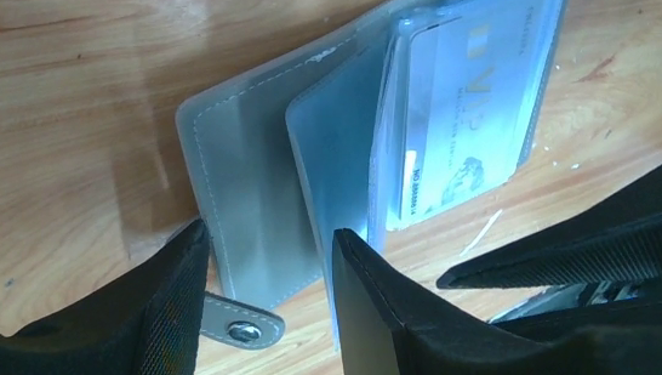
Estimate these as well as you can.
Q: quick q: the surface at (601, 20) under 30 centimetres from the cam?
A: Yes.
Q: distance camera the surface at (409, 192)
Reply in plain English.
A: About 21.0 centimetres.
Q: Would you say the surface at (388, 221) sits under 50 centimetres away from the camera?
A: Yes.
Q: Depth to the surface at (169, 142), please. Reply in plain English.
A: I'd say 14.5 centimetres.
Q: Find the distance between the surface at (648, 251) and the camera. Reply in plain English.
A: Depth: 15.2 centimetres.
